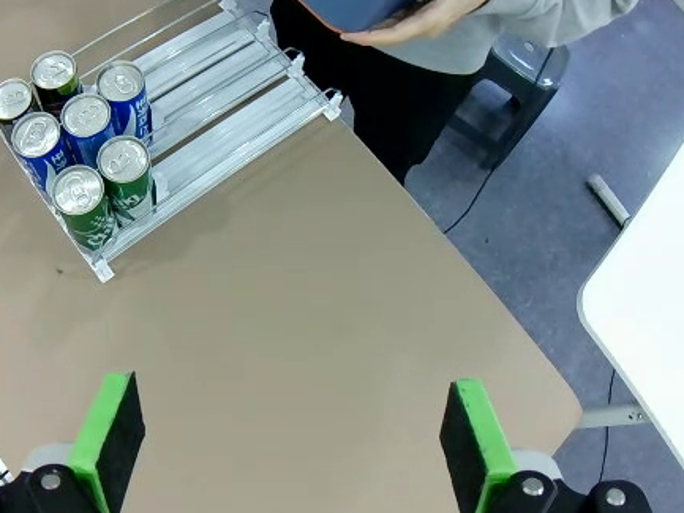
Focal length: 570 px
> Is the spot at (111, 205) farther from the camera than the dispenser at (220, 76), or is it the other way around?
the dispenser at (220, 76)
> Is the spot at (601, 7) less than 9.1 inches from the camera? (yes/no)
no
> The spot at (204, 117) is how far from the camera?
around 27.4 inches
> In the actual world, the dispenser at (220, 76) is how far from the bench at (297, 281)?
around 11.6 inches
